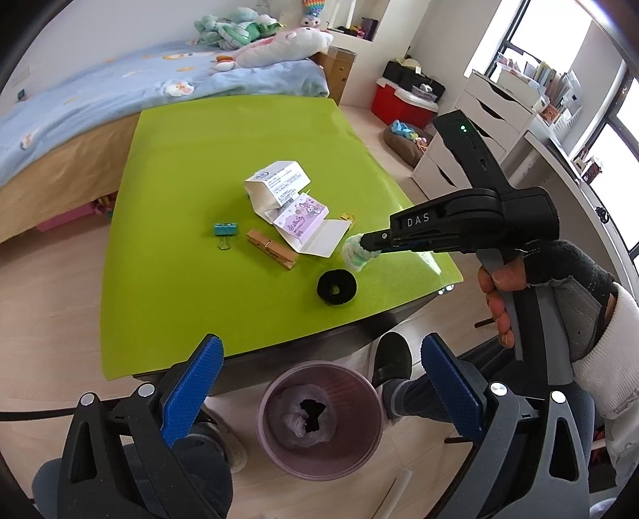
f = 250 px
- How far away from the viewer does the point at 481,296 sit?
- Roughly 87.1 cm.
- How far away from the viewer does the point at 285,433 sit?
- Roughly 44.8 cm.
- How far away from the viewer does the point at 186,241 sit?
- Roughly 24.2 cm.
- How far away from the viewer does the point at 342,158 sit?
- Roughly 40.3 cm.
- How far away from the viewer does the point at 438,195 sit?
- Roughly 104.9 cm.
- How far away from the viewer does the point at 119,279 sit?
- Roughly 19.8 cm.
